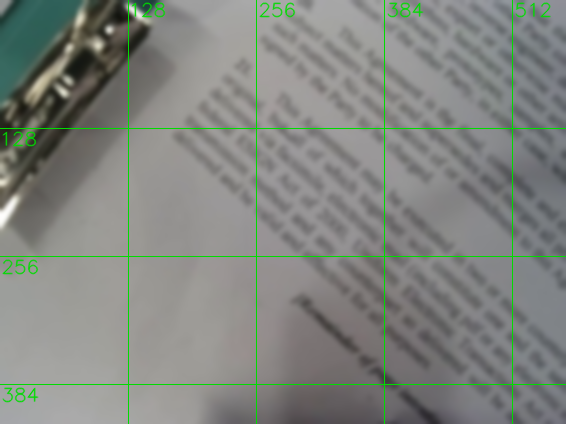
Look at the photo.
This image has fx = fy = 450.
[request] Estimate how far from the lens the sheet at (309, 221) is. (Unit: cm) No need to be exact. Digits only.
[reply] 10
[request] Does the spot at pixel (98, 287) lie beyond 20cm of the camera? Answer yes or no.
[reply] no
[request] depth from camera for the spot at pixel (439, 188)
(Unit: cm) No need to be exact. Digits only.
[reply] 10
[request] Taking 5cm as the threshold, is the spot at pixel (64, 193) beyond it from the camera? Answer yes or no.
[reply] yes
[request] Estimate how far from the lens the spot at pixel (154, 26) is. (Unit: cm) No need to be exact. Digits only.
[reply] 11
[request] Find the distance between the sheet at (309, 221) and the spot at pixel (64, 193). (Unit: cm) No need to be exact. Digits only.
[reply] 6
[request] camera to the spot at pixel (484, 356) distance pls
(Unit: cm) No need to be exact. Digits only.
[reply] 9
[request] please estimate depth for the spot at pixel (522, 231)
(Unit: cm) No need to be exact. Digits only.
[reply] 9
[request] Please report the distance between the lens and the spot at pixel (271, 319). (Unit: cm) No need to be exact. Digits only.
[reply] 10
